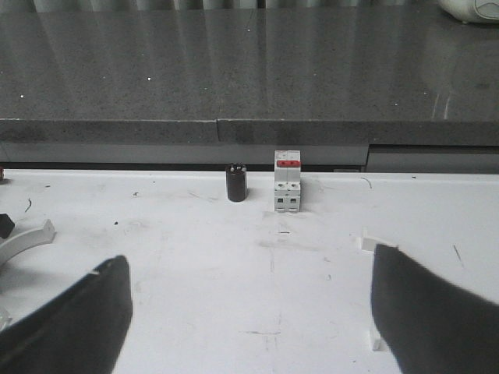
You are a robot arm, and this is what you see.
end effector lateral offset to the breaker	Right 5.0 centimetres.
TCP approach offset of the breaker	39.8 centimetres.
